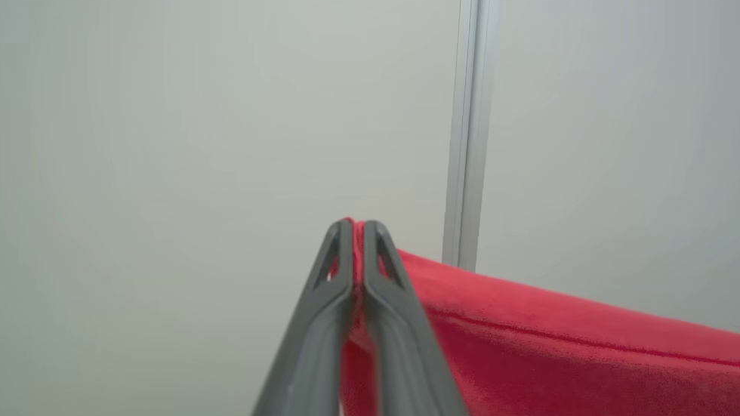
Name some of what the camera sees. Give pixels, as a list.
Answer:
- cloth (602, 369)

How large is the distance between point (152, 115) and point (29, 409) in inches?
23.80

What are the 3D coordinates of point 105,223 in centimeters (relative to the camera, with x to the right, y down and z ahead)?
(-45.3, 2.6, 61.6)

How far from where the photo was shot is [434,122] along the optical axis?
0.65 m

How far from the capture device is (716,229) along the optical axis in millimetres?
708

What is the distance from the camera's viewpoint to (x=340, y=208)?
648mm

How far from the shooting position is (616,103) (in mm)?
671

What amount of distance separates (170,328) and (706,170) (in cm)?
104.0

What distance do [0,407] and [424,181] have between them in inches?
35.58

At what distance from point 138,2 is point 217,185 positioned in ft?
1.03

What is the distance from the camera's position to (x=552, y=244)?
2.303 ft

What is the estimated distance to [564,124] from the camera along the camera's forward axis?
675 mm

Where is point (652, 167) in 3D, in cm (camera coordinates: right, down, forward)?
(53.3, -7.7, 68.9)

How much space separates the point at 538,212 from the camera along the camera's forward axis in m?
0.69

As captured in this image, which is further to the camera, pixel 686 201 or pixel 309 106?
pixel 686 201

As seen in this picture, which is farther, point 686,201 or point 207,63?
point 686,201

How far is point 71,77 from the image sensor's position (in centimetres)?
57.5
